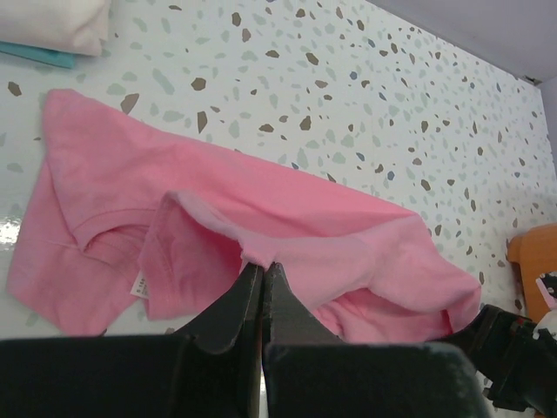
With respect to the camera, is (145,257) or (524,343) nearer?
(145,257)

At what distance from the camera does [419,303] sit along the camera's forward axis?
38.3 cm

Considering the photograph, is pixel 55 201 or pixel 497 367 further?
pixel 497 367

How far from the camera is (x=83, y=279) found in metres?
0.29

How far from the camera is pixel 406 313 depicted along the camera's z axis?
15.98 inches

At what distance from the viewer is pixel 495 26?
63.8 centimetres

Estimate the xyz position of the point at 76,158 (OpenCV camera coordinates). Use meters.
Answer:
(-0.186, -0.047, 0.301)

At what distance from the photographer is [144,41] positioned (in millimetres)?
361

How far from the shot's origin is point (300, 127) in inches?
17.01

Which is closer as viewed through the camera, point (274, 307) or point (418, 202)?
point (274, 307)

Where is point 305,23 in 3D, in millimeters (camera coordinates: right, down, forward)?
(29, -266, 474)

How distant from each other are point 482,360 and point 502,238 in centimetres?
29.5

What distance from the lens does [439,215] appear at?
51.8 cm

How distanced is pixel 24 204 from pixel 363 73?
452 mm

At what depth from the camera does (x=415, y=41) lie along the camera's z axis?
58.5 centimetres

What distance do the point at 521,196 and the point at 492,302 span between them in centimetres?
23.6

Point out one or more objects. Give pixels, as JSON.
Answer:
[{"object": "pink cloth", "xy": [252, 252]}]

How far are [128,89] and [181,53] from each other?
7.7 cm
